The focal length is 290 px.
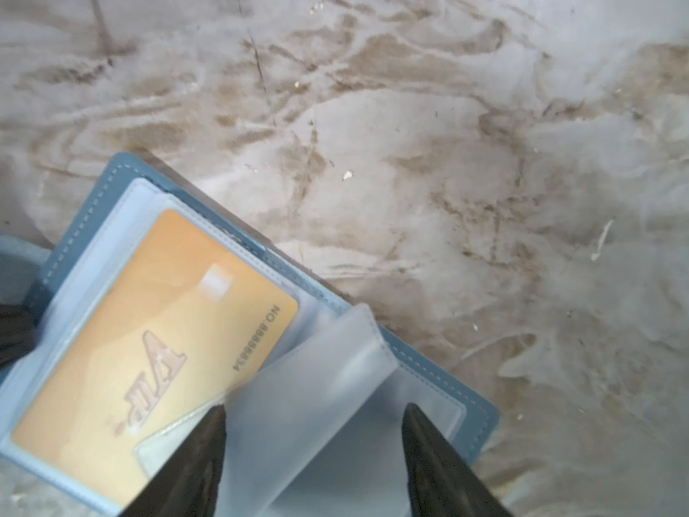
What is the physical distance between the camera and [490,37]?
120 millimetres

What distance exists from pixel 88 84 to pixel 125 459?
0.120m

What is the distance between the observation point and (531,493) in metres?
0.129

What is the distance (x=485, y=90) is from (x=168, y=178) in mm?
125

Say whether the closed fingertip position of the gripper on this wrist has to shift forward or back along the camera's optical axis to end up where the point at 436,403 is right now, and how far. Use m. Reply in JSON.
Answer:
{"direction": "forward", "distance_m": 0.020}

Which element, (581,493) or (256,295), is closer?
(256,295)

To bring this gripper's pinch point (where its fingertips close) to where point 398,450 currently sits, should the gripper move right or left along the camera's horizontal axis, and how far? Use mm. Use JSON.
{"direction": "right", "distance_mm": 29}

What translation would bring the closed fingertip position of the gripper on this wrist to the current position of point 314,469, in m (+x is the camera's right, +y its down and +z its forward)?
(-0.002, 0.020, 0.008)

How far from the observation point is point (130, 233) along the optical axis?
0.294 feet

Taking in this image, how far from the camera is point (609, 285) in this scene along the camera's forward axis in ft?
0.440

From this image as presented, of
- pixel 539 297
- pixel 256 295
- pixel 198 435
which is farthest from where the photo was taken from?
pixel 539 297

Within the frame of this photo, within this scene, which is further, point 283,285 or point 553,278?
point 553,278

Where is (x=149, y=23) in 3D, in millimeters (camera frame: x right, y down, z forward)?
(-69, -77, 95)

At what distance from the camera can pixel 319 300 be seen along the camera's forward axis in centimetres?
10.2

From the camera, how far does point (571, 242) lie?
0.130 metres

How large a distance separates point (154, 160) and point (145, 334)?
2.22 inches

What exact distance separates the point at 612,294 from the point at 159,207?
18.2 centimetres

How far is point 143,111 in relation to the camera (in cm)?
9.5

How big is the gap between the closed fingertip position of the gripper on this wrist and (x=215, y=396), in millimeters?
36

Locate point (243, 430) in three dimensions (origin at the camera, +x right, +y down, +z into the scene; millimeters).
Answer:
(-35, 54, 95)

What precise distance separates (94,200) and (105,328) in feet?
0.133

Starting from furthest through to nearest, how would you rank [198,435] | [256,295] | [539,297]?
1. [539,297]
2. [256,295]
3. [198,435]

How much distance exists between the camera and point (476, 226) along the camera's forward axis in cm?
12.1

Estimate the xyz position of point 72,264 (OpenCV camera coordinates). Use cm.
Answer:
(-9.1, 0.2, 8.7)

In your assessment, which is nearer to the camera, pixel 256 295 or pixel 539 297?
pixel 256 295

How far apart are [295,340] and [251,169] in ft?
0.195

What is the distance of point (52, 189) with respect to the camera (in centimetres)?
8.9
